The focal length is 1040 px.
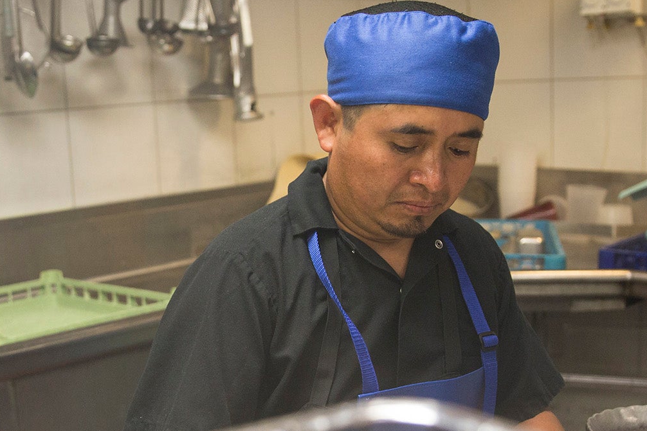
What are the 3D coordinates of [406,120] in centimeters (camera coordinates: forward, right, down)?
(110, 8, -10)

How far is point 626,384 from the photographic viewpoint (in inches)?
116

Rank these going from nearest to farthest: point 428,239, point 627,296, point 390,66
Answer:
point 390,66 < point 428,239 < point 627,296

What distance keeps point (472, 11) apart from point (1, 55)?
1.65m

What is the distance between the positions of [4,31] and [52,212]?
51 centimetres

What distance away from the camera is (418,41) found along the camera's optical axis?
3.56 ft

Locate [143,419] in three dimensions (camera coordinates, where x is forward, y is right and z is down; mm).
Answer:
(1098, -195, 221)

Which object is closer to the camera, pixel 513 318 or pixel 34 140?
pixel 513 318

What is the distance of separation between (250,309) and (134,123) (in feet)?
6.17

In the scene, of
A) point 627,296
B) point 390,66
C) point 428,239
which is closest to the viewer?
point 390,66

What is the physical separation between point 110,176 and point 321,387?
6.02 feet

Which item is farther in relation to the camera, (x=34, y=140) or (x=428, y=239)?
(x=34, y=140)

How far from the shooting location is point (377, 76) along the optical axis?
1.10 metres

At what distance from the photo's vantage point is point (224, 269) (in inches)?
45.9

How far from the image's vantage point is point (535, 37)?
3381 mm

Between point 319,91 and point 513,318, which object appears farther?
point 319,91

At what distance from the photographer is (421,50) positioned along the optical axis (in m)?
1.08

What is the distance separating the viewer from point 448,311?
4.19 ft

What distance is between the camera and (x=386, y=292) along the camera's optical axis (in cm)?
124

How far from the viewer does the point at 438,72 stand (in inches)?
42.9

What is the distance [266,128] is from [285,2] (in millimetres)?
400

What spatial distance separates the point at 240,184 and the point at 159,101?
1.31 feet

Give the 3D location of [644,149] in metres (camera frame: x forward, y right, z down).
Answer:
(3.16, 0.91, -0.18)
